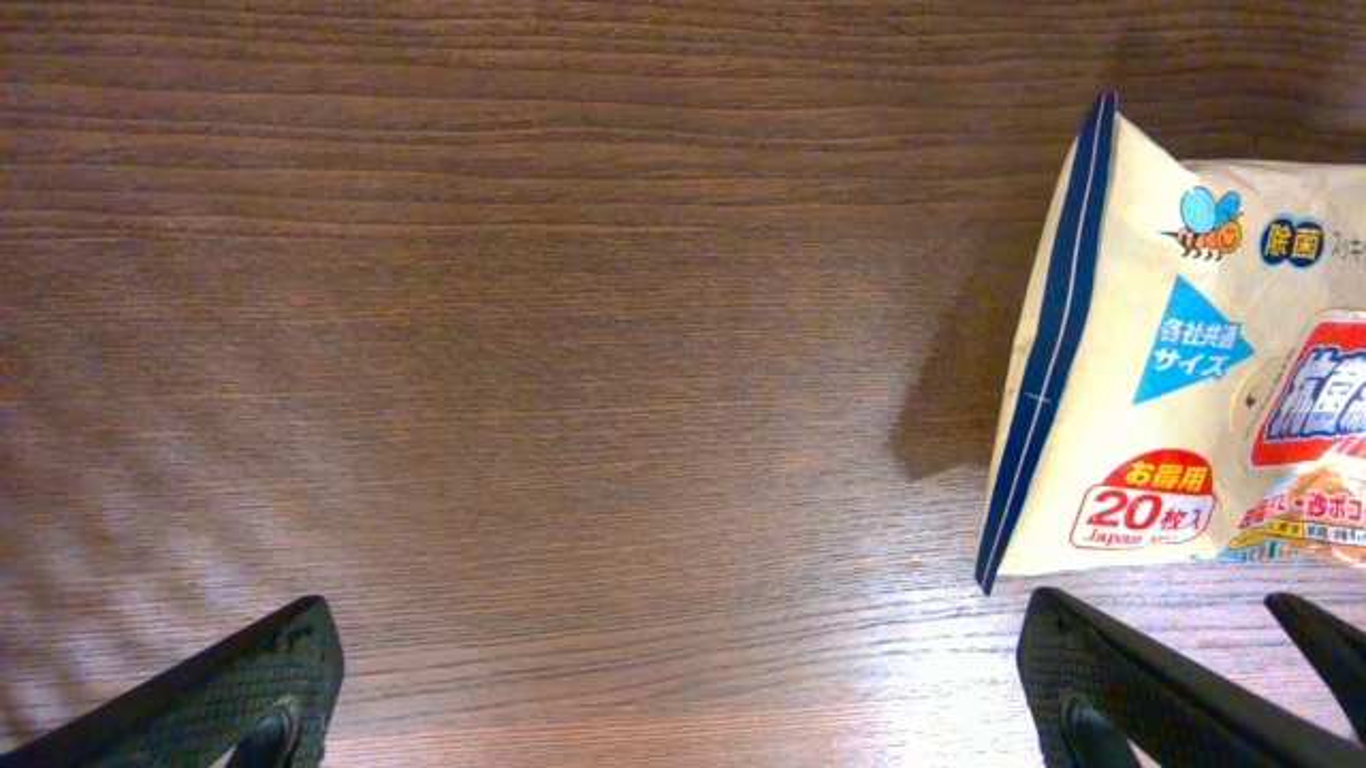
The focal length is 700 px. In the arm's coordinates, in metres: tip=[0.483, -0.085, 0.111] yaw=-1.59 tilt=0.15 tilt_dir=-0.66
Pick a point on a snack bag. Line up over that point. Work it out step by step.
Snack bag: pixel (1179, 455)
Going straight down, the gripper lands at: (646, 369)
Offset right in the picture ≈ 0.141 m
Offset up in the picture ≈ -0.014 m
Picture right, in the arm's axes = (cos(yaw), sin(yaw)) = (cos(-1.59), sin(-1.59)) = (-0.019, -1.000)
Picture up, in the arm's axes = (-sin(yaw), cos(yaw)) = (1.000, -0.019)
Move = offset right × picture right + offset up × picture up = 0.141 × (-0.019, -1.000) + (-0.014) × (1.000, -0.019) = (-0.017, -0.141) m
Target = tip + move = (0.483, -0.085) + (-0.017, -0.141) = (0.466, -0.226) m
Length of the move = √((-0.017)² + (-0.141)²) = 0.142 m
Lined up to begin with (within 0.02 m)? 0.142 ≥ 0.02, so no
